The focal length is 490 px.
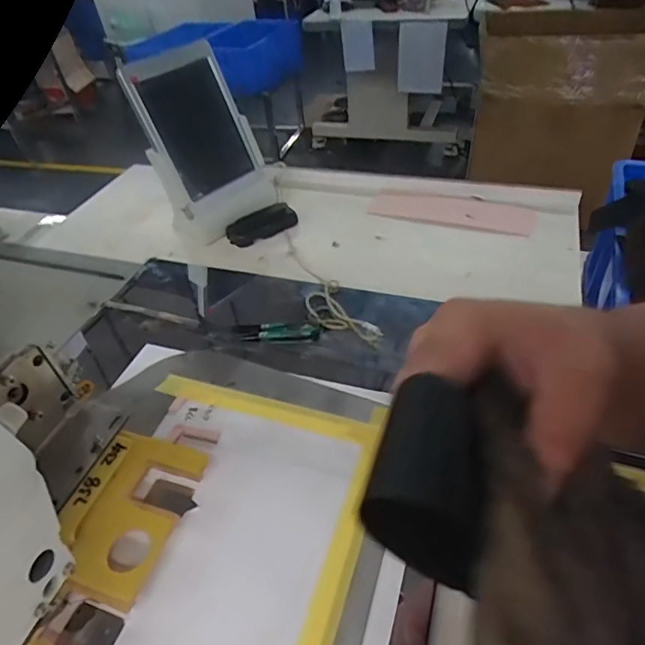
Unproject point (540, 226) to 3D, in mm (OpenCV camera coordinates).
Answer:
(311, -136, 696)

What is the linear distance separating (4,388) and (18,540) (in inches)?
6.71

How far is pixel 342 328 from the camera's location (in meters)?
0.56

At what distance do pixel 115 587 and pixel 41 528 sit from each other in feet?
0.38

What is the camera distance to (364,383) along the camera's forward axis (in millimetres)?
493

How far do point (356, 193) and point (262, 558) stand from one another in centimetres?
62.2

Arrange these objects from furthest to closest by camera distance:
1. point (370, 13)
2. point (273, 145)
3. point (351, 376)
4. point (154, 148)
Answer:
point (273, 145)
point (370, 13)
point (154, 148)
point (351, 376)

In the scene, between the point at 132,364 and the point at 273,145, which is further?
the point at 273,145

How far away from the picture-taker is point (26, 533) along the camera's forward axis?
268 mm

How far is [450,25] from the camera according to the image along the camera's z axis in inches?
86.48

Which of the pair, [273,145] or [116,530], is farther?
[273,145]

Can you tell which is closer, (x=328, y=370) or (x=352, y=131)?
(x=328, y=370)

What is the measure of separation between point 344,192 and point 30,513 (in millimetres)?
695

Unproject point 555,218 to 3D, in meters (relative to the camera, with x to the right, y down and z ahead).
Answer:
(0.341, -0.152, 0.714)

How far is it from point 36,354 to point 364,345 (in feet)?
1.03

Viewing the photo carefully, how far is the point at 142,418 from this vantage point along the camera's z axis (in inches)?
19.09

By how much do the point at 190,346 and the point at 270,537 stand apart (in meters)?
0.25

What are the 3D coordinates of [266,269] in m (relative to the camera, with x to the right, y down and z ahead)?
(-0.076, -0.072, 0.664)

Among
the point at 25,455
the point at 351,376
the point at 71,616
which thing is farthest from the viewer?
the point at 351,376

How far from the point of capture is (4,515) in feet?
0.81

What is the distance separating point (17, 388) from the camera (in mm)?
404

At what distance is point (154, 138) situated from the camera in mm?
669

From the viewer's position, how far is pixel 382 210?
2.532 ft
